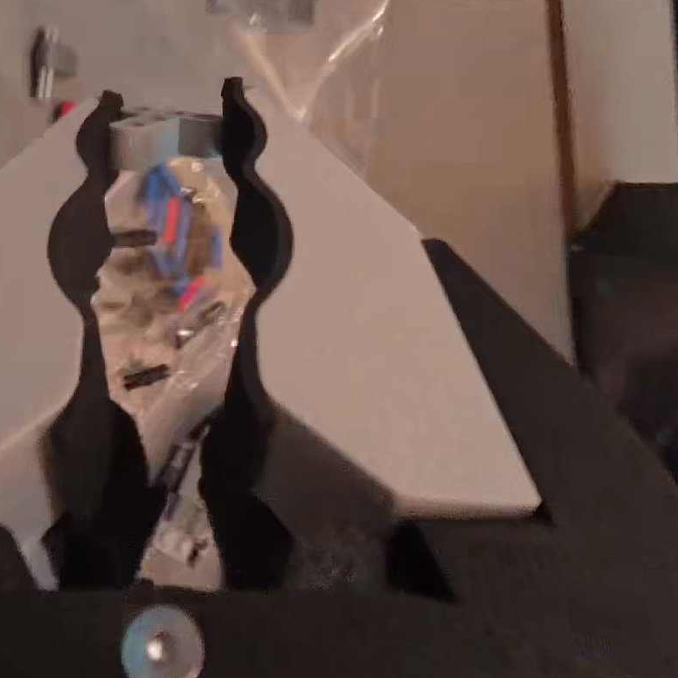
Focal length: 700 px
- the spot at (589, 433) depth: 8 cm.
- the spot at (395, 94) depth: 31 cm.
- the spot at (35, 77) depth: 18 cm.
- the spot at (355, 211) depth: 10 cm.
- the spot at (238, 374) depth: 8 cm.
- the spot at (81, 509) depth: 22 cm.
